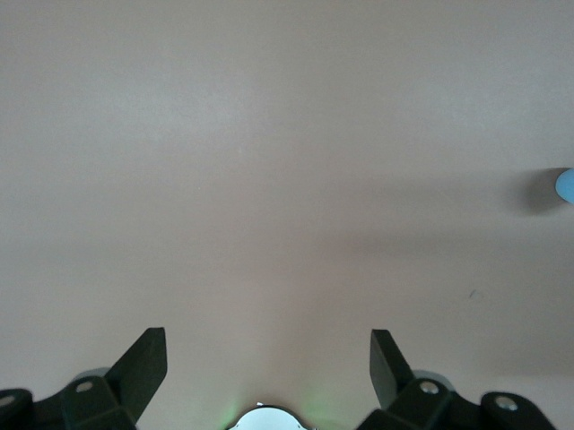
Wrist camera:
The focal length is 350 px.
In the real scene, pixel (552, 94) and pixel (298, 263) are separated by 19.8 inches, point to point.
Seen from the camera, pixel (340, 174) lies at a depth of 23.4 inches.
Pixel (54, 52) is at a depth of 22.2 inches.
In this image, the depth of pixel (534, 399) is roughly 26.5 inches.
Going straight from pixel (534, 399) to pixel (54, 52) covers 42.1 inches.
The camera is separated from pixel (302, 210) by 24.0 inches.
